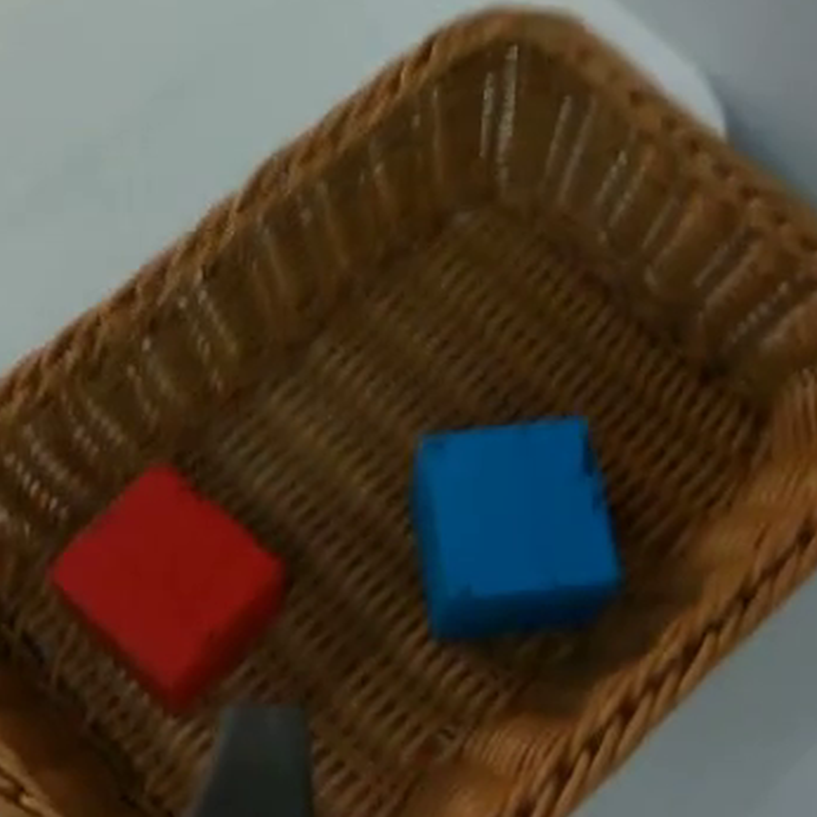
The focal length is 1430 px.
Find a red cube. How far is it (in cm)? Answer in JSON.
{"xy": [164, 584], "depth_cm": 40.8}
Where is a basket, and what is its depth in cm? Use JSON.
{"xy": [782, 390], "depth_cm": 46.4}
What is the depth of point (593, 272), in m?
0.492
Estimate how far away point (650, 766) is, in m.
0.444
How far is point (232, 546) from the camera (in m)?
0.411
